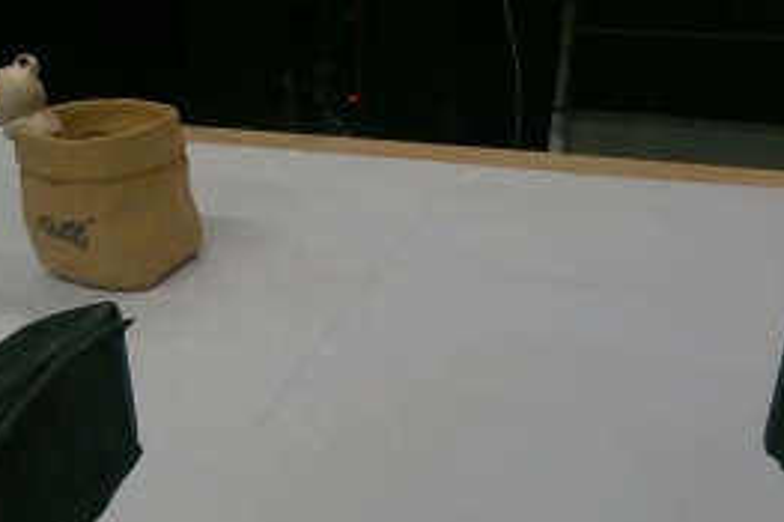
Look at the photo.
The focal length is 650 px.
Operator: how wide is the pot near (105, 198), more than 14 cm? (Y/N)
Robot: N
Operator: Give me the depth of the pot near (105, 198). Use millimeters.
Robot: About 289 mm from the camera.
